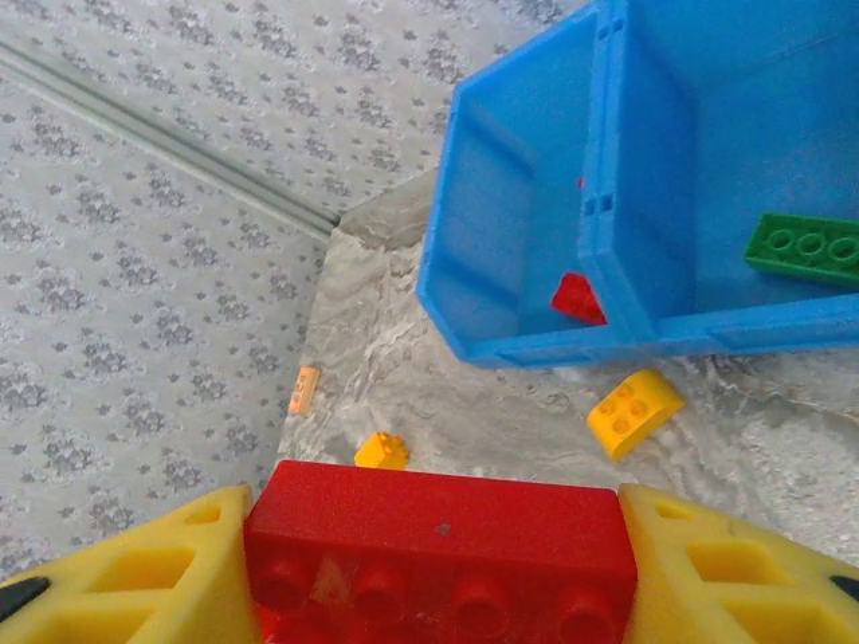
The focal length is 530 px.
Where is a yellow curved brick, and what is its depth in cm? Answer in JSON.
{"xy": [634, 409], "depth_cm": 34.3}
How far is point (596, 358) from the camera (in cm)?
36.3
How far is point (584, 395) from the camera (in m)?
0.40
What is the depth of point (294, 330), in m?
0.81
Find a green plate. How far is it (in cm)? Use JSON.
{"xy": [805, 247], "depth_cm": 29.8}
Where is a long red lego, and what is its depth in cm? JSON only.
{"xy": [443, 544], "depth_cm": 7.5}
